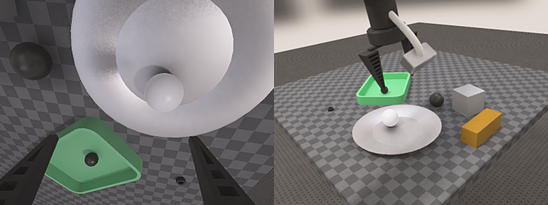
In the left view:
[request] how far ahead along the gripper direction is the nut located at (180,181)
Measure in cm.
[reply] 8.7 centimetres
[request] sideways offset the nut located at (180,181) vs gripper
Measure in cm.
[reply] right 9.6 centimetres
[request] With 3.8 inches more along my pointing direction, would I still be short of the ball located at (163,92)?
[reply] no
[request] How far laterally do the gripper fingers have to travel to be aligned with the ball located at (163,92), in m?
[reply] right 0.035 metres
